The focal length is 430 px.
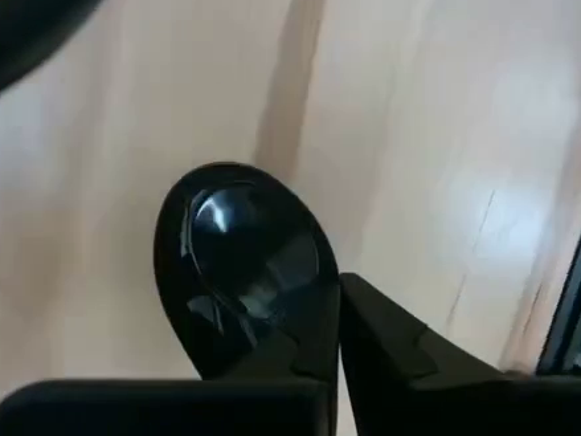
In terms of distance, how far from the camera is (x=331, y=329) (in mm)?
74

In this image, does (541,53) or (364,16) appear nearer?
(364,16)

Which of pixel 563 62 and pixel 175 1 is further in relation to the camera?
pixel 563 62

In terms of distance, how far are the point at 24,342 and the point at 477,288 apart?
154 millimetres

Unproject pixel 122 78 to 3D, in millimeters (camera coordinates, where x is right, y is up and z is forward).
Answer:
(-44, 36, 113)

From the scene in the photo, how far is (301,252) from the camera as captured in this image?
4.47 inches

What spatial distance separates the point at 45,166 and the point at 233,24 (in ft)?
0.206

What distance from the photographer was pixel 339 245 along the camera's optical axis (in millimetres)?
143

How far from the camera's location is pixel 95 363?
5.04 inches

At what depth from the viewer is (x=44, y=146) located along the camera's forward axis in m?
0.110

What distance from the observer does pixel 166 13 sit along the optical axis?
0.372 ft

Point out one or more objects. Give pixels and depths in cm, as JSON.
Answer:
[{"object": "plate", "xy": [245, 264], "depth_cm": 11.1}]

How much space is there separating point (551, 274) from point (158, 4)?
0.175 meters

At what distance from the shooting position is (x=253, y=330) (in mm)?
105

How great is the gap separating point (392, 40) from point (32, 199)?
11.3 centimetres

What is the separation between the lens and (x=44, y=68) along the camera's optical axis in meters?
0.105

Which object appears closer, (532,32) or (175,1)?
(175,1)

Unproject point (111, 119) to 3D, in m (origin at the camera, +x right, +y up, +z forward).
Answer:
(-0.047, 0.026, 0.115)
